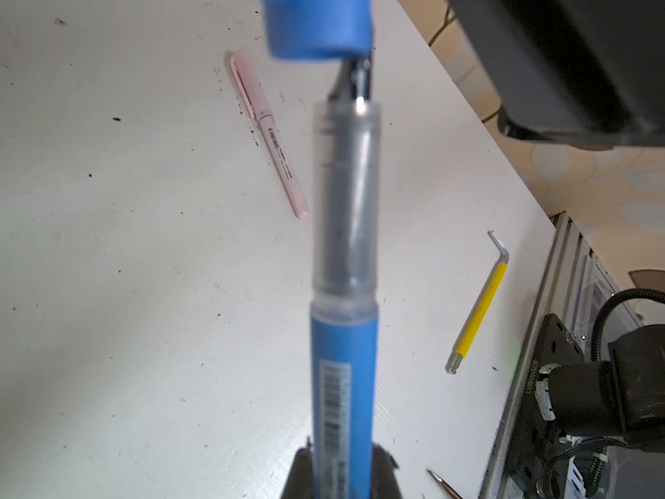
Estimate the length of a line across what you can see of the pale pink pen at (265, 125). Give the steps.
Physical span ≈ 13.9 cm
Edge pixels: (234, 53), (304, 215)
Span in pixels = √((304 - 234)² + (215 - 53)²) = 176 px
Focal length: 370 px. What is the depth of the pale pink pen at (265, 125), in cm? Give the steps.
Distance = focal length × physical span / span in pixels = 370 × 13.9 / 176 = 29.2 cm
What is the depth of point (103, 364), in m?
0.187
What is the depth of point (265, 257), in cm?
25.8
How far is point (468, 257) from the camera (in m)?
0.393
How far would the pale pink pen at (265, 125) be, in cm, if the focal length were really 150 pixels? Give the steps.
Distance = focal length × physical span / span in pixels = 150 × 13.9 / 176 = 11.8 cm
